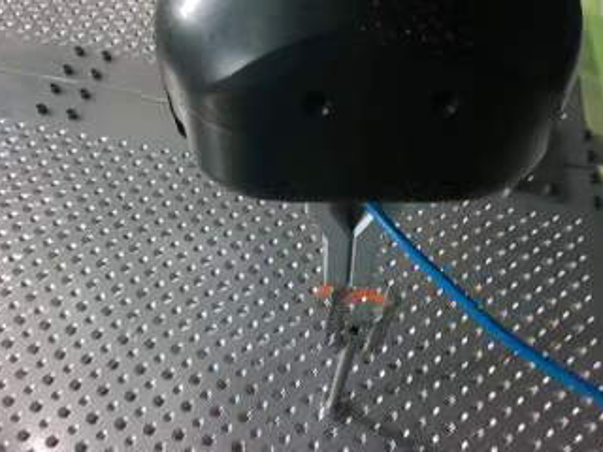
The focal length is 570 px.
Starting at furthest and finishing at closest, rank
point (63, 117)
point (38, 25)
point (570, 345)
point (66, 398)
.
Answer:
point (38, 25), point (63, 117), point (570, 345), point (66, 398)

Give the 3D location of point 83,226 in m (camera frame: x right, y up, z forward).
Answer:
(-0.183, -0.001, 0.484)

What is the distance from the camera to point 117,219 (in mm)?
488

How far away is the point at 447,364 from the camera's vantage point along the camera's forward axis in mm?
424

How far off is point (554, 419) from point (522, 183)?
220 millimetres

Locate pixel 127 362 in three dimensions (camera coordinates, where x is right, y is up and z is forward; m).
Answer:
(-0.126, -0.099, 0.413)

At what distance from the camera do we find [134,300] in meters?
0.443

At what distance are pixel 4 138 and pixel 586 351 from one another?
1.749 ft

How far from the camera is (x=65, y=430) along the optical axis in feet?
1.255

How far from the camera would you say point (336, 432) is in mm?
390

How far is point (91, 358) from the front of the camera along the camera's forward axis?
0.413m

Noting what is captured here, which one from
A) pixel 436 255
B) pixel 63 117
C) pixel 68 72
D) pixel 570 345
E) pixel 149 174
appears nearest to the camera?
pixel 570 345

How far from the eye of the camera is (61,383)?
0.401m

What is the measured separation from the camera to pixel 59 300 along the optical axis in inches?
17.31

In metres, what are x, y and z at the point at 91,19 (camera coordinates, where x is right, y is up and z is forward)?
(-0.233, 0.229, 0.647)

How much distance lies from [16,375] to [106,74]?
324 millimetres

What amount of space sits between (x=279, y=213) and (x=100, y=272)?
6.10 inches

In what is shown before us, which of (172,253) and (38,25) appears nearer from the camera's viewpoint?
(172,253)

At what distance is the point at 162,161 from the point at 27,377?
22.0 cm

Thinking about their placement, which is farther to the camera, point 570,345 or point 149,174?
point 149,174

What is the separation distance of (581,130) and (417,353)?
31.5 cm

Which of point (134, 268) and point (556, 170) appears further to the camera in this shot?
point (556, 170)

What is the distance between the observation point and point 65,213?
48.8 cm
